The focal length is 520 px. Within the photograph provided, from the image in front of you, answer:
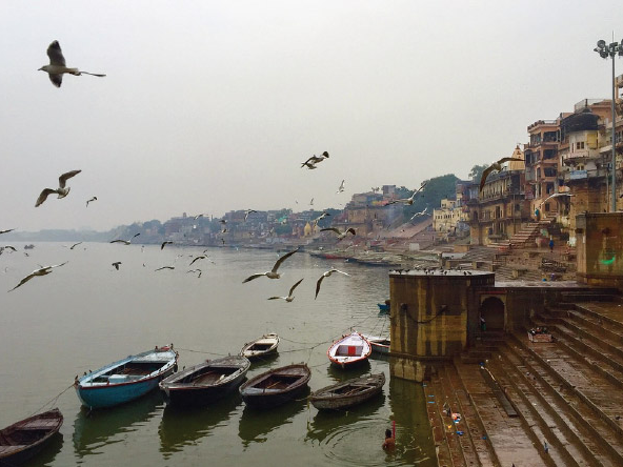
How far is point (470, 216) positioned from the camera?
242ft

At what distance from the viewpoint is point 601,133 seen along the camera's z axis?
47.0 meters

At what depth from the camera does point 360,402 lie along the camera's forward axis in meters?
17.5

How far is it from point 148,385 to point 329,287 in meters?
39.6

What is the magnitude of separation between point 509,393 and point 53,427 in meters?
13.6

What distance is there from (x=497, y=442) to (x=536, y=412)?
1.24m

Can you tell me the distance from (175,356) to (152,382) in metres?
3.06

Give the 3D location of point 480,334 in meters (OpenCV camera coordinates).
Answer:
(6.00, 3.60, 18.14)

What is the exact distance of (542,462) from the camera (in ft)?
31.4

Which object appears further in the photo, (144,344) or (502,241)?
(502,241)

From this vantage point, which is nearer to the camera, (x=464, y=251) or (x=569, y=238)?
(x=569, y=238)

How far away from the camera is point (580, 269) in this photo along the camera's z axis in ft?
60.6

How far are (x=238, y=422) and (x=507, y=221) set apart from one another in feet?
172

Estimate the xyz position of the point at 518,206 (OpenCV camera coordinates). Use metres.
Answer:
(24.85, -3.22, 61.19)

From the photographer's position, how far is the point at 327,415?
17.4 meters

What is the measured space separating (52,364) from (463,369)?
2155 centimetres

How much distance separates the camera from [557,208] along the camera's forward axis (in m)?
53.6

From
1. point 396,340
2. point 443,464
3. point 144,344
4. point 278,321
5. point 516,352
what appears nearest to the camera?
point 443,464

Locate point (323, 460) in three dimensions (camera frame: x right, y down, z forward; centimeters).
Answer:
(35, 631, 1443)

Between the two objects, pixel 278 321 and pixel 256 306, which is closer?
pixel 278 321

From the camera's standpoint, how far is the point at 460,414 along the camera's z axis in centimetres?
1339

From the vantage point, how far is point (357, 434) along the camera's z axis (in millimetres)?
15710

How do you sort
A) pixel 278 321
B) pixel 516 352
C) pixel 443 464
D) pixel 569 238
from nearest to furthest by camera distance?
pixel 443 464
pixel 516 352
pixel 278 321
pixel 569 238
